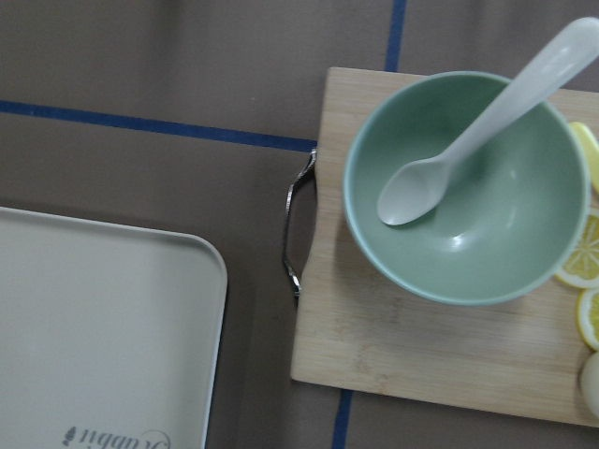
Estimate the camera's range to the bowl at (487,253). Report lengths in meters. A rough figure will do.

0.28

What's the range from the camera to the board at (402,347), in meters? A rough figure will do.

0.32

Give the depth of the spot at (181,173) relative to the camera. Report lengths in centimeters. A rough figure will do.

35

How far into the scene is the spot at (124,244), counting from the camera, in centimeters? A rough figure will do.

35

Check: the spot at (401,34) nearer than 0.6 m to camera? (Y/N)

Y

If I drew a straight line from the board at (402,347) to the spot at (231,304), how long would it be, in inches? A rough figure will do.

5

